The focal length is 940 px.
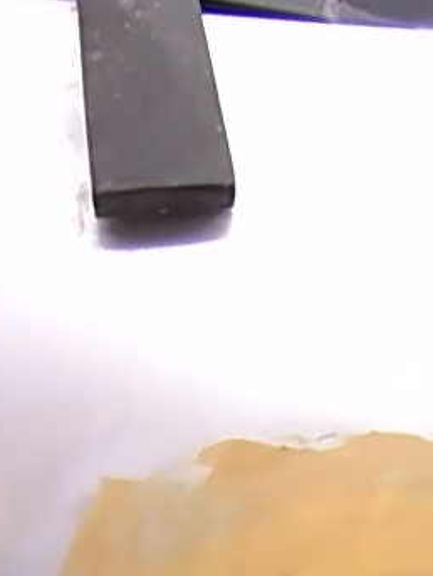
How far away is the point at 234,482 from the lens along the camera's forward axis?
1.270ft

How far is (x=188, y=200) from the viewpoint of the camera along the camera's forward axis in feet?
1.522

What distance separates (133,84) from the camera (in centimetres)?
49.7

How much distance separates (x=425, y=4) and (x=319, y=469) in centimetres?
38.0

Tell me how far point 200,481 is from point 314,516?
0.163ft

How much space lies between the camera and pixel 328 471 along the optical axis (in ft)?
1.283

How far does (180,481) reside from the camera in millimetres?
390

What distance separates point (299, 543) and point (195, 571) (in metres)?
0.044

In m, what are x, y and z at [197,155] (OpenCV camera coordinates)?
(-0.009, -0.063, 0.463)

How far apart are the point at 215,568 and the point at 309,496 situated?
0.163 feet

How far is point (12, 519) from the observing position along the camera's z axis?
39.6cm

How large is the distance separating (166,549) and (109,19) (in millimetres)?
308

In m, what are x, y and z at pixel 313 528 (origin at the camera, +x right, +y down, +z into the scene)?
(0.040, 0.098, 0.378)

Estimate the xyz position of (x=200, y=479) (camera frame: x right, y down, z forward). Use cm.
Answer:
(-0.7, 8.1, 38.9)

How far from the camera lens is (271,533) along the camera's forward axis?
37.6cm

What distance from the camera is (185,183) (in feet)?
1.505

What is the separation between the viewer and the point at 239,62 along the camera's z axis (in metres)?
0.523
